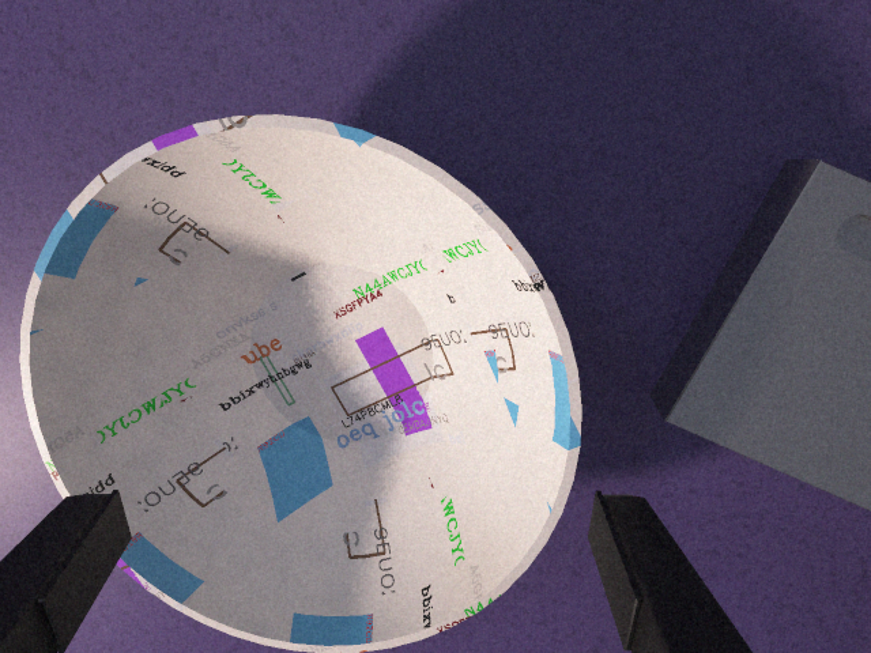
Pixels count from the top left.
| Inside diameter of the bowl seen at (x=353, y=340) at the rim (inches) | 6.2 inches |
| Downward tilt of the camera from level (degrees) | 72° |
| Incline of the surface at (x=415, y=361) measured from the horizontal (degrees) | 0° |
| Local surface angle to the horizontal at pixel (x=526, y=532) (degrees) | 70° |
